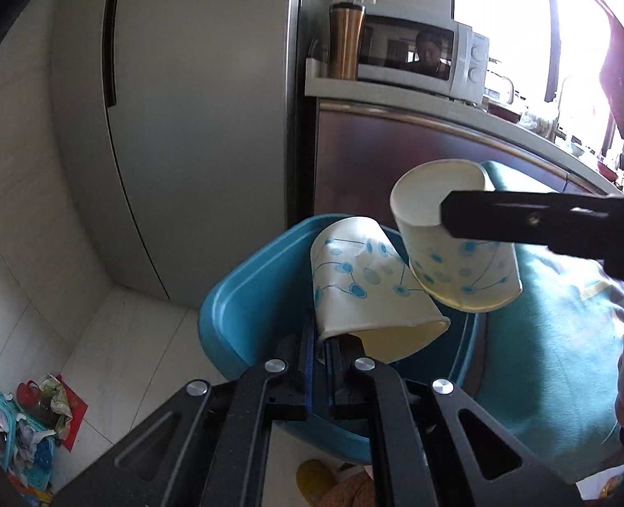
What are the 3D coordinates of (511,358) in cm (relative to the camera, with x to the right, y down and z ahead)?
(12.6, 6.7, 11.2)

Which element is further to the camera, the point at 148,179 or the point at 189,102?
the point at 148,179

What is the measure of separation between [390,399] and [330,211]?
1.964 feet

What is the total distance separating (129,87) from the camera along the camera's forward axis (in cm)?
38.1

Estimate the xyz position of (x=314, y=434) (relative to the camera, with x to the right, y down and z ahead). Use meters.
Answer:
(0.001, 0.095, 0.108)

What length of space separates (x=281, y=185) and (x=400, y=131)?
0.282 meters

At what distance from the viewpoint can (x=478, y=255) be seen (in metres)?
0.098

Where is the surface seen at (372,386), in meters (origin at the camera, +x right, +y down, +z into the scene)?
(0.019, 0.041, 0.069)

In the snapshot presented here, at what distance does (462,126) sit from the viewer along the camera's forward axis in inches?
16.98

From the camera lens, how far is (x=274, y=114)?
1.370 feet

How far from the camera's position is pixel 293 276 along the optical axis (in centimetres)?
26.3

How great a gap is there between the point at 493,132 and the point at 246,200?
0.597 m

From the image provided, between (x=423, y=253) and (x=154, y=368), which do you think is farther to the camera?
(x=154, y=368)

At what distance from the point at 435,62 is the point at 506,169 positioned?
39.9 centimetres

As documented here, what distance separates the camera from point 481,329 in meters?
0.163

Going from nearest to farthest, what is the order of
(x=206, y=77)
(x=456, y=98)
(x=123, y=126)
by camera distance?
(x=206, y=77) → (x=123, y=126) → (x=456, y=98)

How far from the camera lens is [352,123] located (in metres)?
0.486

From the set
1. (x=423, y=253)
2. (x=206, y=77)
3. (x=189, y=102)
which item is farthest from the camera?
(x=189, y=102)

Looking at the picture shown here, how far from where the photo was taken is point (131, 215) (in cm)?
63.8

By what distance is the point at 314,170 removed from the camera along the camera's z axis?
23.07 inches

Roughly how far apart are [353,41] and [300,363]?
612mm

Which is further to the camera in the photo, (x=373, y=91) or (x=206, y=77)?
(x=373, y=91)

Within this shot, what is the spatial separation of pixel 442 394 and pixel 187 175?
0.618 metres
